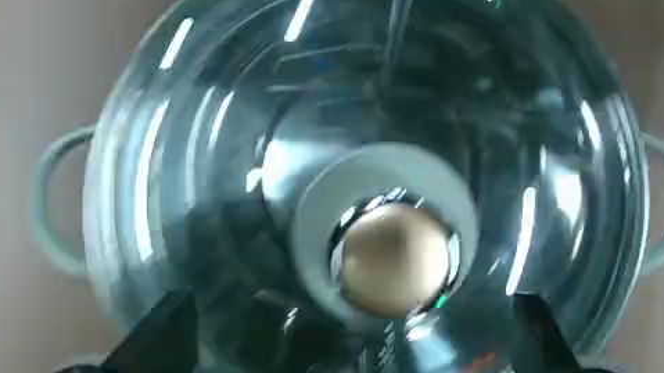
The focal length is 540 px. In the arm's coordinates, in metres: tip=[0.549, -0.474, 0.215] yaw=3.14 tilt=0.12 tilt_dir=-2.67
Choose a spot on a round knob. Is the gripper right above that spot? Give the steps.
Round knob: pixel (391, 255)
Where the gripper would land: (355, 274)
Offset right in the picture ≈ 0.012 m
Offset up in the picture ≈ 0.006 m
Picture right, in the arm's axes = (cos(yaw), sin(yaw)) = (cos(3.14), sin(3.14)) = (-1.000, 0.002)
Picture up, in the arm's axes = (-sin(yaw), cos(yaw)) = (-0.002, -1.000)
Move = offset right * picture right + offset up * picture up = 0.012 * (-1.000, 0.002) + 0.006 * (-0.002, -1.000) = (-0.012, -0.006) m
New position = tip + move = (0.549, -0.474) + (-0.012, -0.006) = (0.537, -0.480) m
Length of the move = sqrt((-0.012)^2 + (-0.006)^2) = 0.013 m
Lined up (within 0.02 m)? 0.013 < 0.02, so yes
